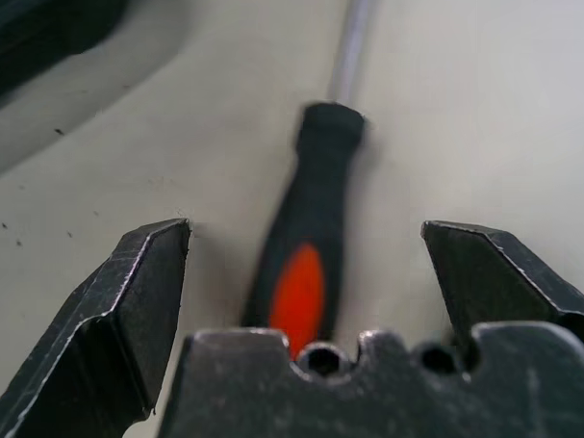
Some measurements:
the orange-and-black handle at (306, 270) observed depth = 9.4 centimeters
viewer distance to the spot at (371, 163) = 11.1 centimeters
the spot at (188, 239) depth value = 10.0 centimeters
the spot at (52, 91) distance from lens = 11.9 centimeters
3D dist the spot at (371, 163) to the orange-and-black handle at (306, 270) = 3.9 centimeters
